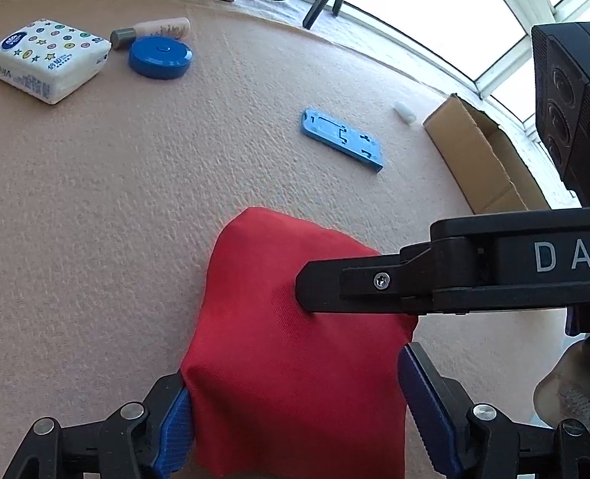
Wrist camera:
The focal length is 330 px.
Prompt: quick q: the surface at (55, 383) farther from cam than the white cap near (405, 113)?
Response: No

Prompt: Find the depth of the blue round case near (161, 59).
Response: 7.6 inches.

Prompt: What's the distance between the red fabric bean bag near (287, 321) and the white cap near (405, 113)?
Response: Estimated: 13.6 inches.

